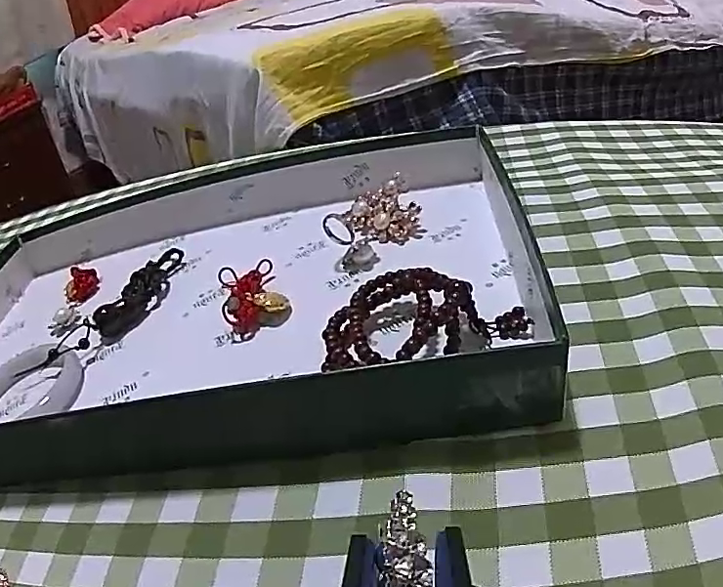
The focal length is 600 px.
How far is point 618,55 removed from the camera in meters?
0.742

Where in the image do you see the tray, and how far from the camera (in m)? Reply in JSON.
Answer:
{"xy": [224, 433], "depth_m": 0.195}

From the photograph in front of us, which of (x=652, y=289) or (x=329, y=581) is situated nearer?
(x=329, y=581)

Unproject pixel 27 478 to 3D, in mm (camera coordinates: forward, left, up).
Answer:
(216, 143, -71)

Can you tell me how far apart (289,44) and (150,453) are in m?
0.476

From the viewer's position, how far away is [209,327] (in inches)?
11.08

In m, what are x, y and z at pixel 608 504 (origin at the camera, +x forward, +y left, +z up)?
(0.160, -0.074, -0.061)

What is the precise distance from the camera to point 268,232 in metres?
0.353

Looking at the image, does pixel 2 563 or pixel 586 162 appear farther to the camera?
pixel 586 162

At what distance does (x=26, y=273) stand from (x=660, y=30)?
0.887 metres

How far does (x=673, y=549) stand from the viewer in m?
0.141

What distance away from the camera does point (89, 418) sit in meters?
0.191

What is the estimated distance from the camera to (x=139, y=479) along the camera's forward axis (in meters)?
0.208

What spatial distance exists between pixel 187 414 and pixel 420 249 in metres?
0.153

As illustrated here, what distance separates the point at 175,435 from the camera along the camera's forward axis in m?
0.196

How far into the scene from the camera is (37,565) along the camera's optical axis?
0.182 m

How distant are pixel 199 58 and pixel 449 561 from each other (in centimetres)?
67.4

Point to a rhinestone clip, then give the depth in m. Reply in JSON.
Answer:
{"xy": [406, 580], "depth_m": 0.115}

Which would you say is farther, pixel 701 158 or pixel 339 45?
pixel 339 45
